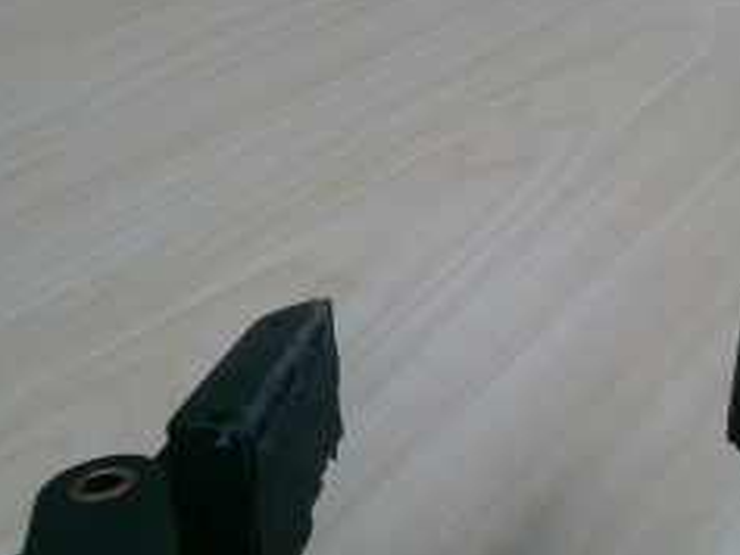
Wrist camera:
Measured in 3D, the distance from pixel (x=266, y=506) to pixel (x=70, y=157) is 19.5 centimeters.
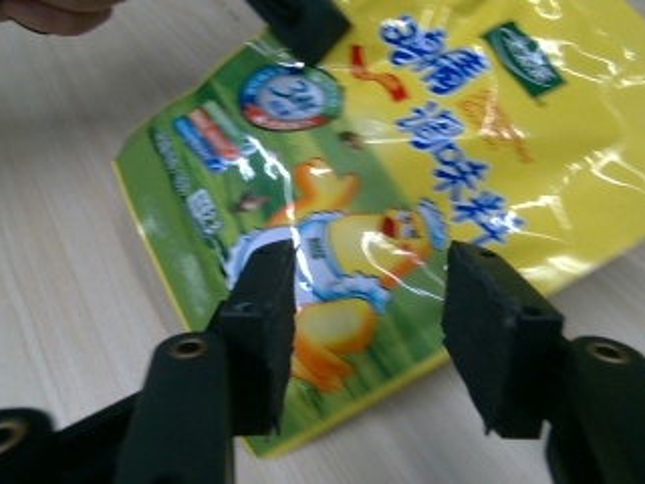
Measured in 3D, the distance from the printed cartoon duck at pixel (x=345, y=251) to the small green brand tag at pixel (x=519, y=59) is 9.2 centimeters.
